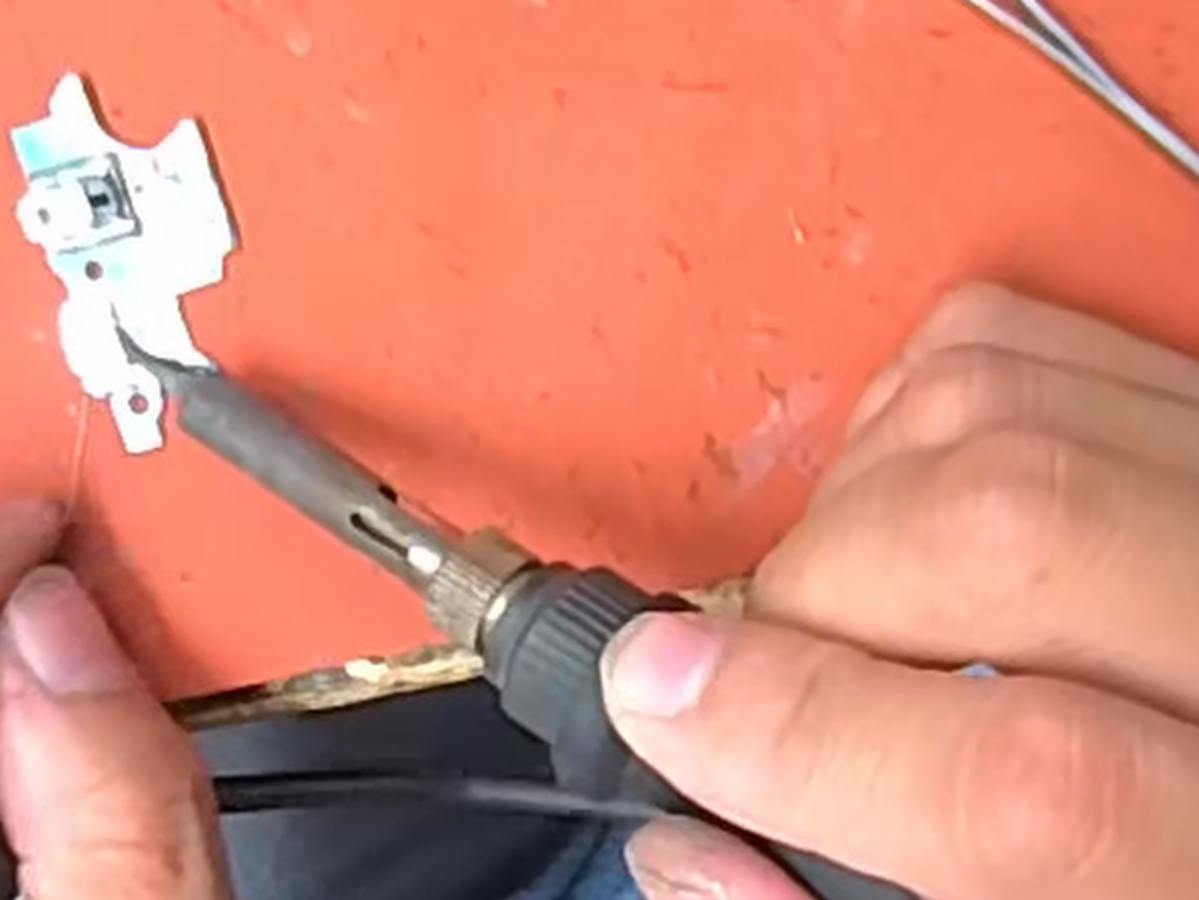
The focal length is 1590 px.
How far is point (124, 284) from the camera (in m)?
0.200
